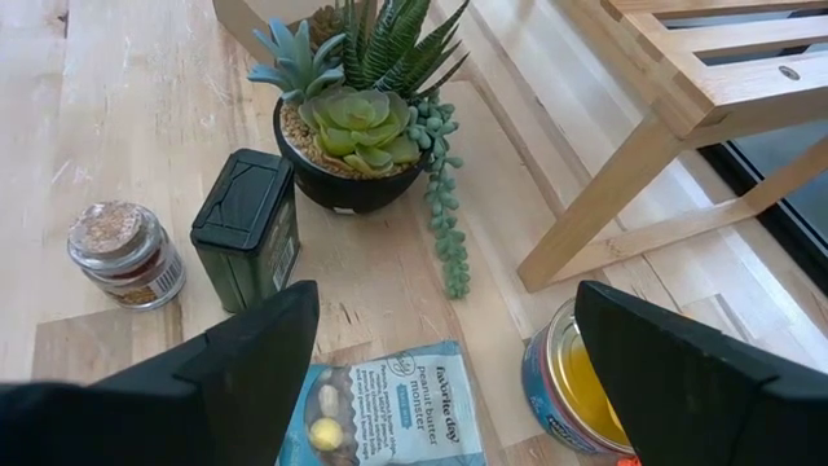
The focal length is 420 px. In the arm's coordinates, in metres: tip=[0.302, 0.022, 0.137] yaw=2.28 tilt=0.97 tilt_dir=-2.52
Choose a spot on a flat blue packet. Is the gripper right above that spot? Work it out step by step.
Flat blue packet: pixel (387, 414)
Going straight down, the gripper lands at: (397, 410)
Offset right in the picture: about -0.006 m
Offset up in the picture: about -0.002 m
Picture right, in the arm's axes = (cos(yaw), sin(yaw)) = (cos(2.28), sin(2.28)) = (-0.651, 0.759)
Picture up, in the arm's axes = (-sin(yaw), cos(yaw)) = (-0.759, -0.651)
Move = offset right * picture right + offset up * picture up = -0.006 * (-0.651, 0.759) + (-0.002) * (-0.759, -0.651) = (0.005, -0.003) m
Target = tip + move = (0.302, 0.022) + (0.005, -0.003) = (0.307, 0.019) m
Length of the move = sqrt(0.005^2 + (-0.003)^2) = 0.006 m
Lined up (within 0.02 m)? 0.006 < 0.02, so yes
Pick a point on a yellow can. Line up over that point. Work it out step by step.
Yellow can: pixel (577, 387)
Going straight down, the gripper lands at: (397, 410)
Offset right in the picture: about 0.094 m
Offset up in the picture: about 0.011 m
Picture right, in the arm's axes = (cos(yaw), sin(yaw)) = (cos(2.28), sin(2.28)) = (-0.651, 0.759)
Picture up, in the arm's axes = (-sin(yaw), cos(yaw)) = (-0.759, -0.651)
Move = offset right * picture right + offset up * picture up = 0.094 * (-0.651, 0.759) + 0.011 * (-0.759, -0.651) = (-0.070, 0.064) m
Target = tip + move = (0.302, 0.022) + (-0.070, 0.064) = (0.232, 0.086) m
Length of the move = sqrt((-0.070)^2 + 0.064^2) = 0.095 m
Lined up to begin with (within 0.02 m)? 0.095 >= 0.02, so no
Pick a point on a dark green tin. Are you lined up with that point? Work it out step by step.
Dark green tin: pixel (246, 227)
Going straight down, the gripper lands at: (397, 410)
Offset right in the picture: about -0.077 m
Offset up in the picture: about 0.062 m
Picture right, in the arm's axes = (cos(yaw), sin(yaw)) = (cos(2.28), sin(2.28)) = (-0.651, 0.759)
Picture up, in the arm's axes = (-sin(yaw), cos(yaw)) = (-0.759, -0.651)
Move = offset right * picture right + offset up * picture up = -0.077 * (-0.651, 0.759) + 0.062 * (-0.759, -0.651) = (0.003, -0.099) m
Target = tip + move = (0.302, 0.022) + (0.003, -0.099) = (0.305, -0.077) m
Length of the move = sqrt(0.003^2 + (-0.099)^2) = 0.099 m
Lined up (within 0.02 m)? 0.099 >= 0.02, so no
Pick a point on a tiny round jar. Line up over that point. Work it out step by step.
Tiny round jar: pixel (123, 253)
Going straight down, the gripper lands at: (397, 410)
Offset right in the picture: about -0.139 m
Offset up in the picture: about 0.059 m
Picture right, in the arm's axes = (cos(yaw), sin(yaw)) = (cos(2.28), sin(2.28)) = (-0.651, 0.759)
Picture up, in the arm's axes = (-sin(yaw), cos(yaw)) = (-0.759, -0.651)
Move = offset right * picture right + offset up * picture up = -0.139 * (-0.651, 0.759) + 0.059 * (-0.759, -0.651) = (0.046, -0.144) m
Target = tip + move = (0.302, 0.022) + (0.046, -0.144) = (0.348, -0.122) m
Length of the move = sqrt(0.046^2 + (-0.144)^2) = 0.151 m
Lined up to begin with (within 0.02 m)? 0.151 >= 0.02, so no
